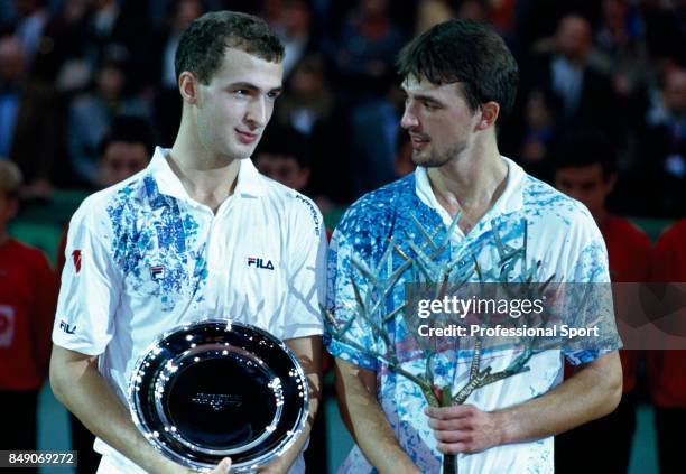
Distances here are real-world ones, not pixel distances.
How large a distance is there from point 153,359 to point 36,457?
3061mm

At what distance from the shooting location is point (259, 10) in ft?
71.1

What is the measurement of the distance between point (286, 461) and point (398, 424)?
1.19 feet

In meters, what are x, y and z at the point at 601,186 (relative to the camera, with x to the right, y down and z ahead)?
(1.19, -0.23, 11.66)

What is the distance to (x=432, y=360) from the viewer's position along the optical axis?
7172mm

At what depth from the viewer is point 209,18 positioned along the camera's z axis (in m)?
7.57

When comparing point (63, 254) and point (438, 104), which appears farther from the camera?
point (63, 254)

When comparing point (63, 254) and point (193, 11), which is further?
point (193, 11)

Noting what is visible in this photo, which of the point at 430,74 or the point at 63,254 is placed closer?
the point at 430,74

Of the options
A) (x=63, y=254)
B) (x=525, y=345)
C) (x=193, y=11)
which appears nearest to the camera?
(x=525, y=345)

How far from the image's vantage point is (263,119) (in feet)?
24.6

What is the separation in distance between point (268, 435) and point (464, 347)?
65cm

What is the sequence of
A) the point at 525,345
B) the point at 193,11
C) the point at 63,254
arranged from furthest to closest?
the point at 193,11, the point at 63,254, the point at 525,345

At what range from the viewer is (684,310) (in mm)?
11367

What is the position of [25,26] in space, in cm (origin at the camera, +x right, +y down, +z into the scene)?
(-277, -184, 2203)

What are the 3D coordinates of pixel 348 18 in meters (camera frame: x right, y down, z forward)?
(0.04, -1.79, 20.66)

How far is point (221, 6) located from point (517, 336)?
1426 centimetres

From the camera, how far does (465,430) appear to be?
707cm

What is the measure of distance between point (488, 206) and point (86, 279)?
1.25 metres

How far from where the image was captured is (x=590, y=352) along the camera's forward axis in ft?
24.7

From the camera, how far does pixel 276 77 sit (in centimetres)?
754

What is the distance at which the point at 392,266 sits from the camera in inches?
299

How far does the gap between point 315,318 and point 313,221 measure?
338 millimetres
